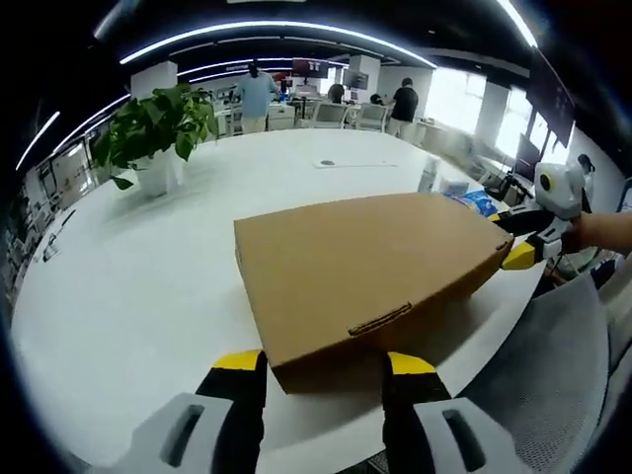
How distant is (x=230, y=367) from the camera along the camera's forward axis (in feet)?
0.27

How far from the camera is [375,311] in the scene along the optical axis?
102 millimetres

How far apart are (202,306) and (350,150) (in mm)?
713

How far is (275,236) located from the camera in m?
0.16

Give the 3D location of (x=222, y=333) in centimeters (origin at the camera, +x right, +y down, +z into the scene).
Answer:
(-11.4, 8.4, 19.9)

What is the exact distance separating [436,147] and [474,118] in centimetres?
126.3

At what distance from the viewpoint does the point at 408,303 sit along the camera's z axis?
10.7cm

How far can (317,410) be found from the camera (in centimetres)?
15.4

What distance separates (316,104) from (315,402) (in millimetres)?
2598

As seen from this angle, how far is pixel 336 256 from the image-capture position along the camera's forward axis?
0.14m

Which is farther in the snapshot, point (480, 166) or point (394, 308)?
point (480, 166)

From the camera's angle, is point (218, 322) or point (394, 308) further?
point (218, 322)

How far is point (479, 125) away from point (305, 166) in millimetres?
4833

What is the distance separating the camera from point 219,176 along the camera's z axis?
484 millimetres

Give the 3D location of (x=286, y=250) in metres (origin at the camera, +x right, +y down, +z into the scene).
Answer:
(-0.027, -0.005, 0.144)

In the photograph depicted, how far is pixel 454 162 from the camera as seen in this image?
146.10 inches

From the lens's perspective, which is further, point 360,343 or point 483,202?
point 483,202

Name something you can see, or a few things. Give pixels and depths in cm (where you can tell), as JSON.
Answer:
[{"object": "closed cardboard box", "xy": [370, 271], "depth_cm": 12.7}, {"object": "white worktop", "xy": [128, 296]}, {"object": "potted plant", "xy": [158, 133]}]
